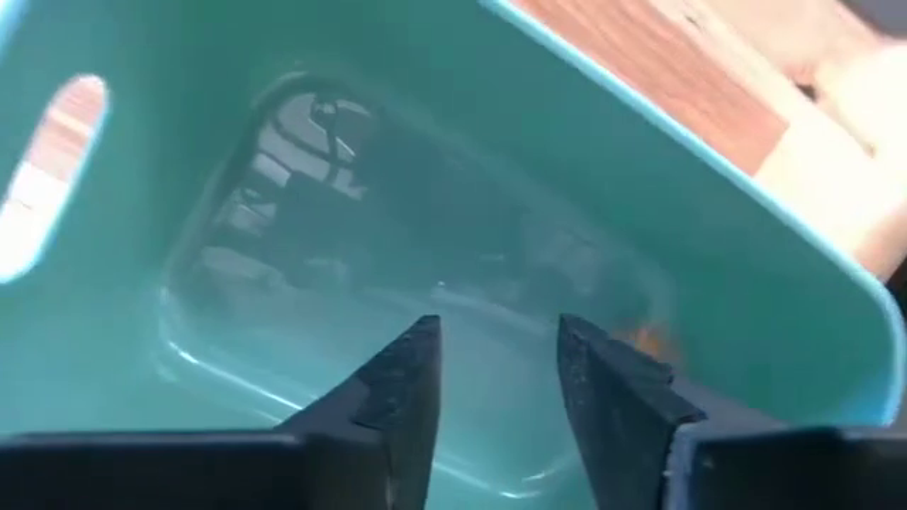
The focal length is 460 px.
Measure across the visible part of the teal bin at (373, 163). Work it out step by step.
Real size ≈ 18.0 cm
Edge pixels: (41, 254), (839, 254)
Size in the image = 839 - 41 = 798 px
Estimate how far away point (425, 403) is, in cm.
8.0
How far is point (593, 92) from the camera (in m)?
0.092
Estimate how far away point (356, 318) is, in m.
0.168
